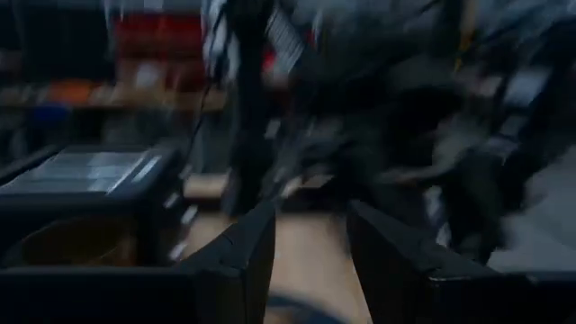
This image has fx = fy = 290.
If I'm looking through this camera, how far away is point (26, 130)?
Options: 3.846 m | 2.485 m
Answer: 2.485 m
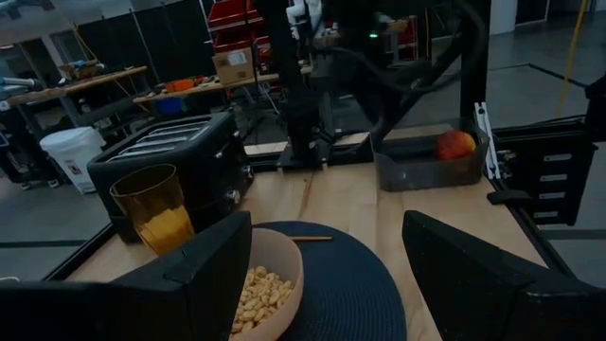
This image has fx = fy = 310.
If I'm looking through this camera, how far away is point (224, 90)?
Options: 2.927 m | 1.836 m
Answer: 2.927 m
